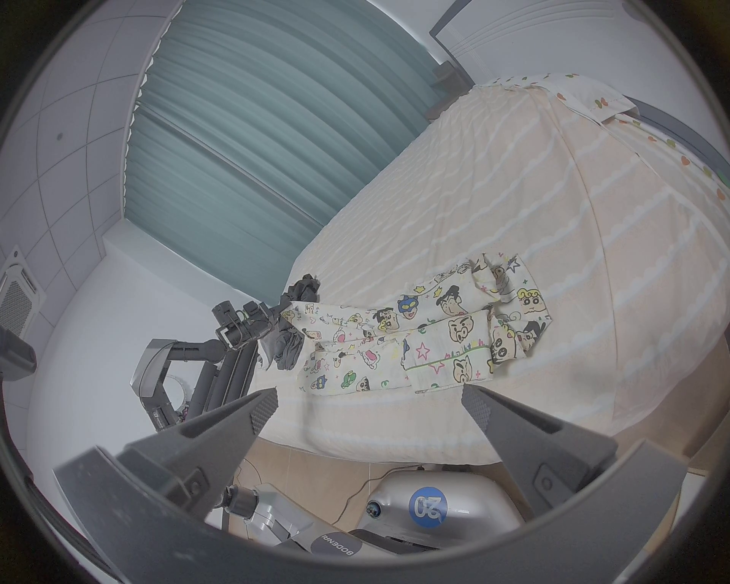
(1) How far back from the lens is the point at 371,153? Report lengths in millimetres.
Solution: 1410 mm.
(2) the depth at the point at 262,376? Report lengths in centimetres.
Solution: 93.6 cm.
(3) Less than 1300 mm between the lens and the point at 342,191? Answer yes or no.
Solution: No.
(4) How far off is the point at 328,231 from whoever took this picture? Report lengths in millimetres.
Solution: 1371 mm.
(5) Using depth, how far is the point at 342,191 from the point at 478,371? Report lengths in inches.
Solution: 71.0 in.
